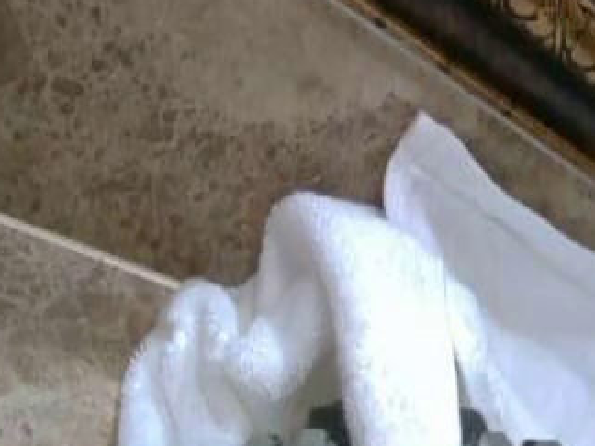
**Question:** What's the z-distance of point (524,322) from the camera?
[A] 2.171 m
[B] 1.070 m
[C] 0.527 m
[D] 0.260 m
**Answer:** [D] 0.260 m

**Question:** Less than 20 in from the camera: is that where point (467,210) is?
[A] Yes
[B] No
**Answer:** [A] Yes

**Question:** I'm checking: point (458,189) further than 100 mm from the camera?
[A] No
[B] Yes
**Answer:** [B] Yes

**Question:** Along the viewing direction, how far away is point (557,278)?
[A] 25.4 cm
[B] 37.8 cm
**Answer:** [A] 25.4 cm

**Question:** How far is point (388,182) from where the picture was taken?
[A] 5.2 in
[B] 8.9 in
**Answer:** [B] 8.9 in

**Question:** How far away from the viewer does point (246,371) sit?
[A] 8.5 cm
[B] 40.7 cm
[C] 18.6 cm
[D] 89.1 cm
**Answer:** [C] 18.6 cm

